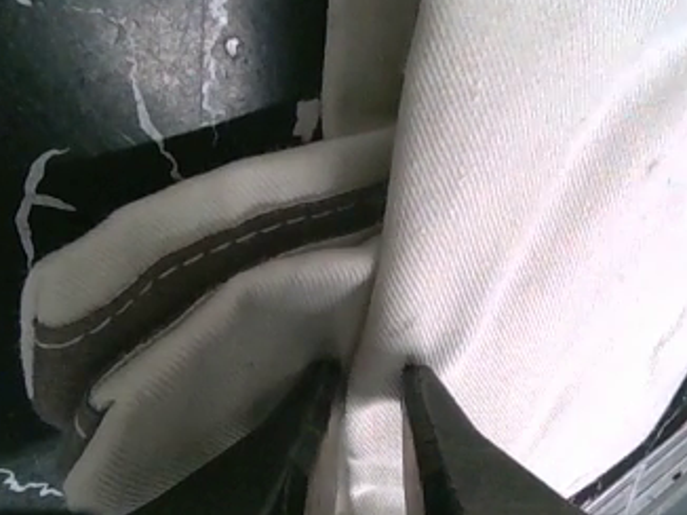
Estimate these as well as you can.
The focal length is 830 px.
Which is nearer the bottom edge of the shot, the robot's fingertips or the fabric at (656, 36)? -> The robot's fingertips
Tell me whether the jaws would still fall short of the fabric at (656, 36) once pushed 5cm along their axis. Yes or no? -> No
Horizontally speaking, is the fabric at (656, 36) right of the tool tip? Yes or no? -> Yes
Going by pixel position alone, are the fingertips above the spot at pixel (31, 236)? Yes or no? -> No
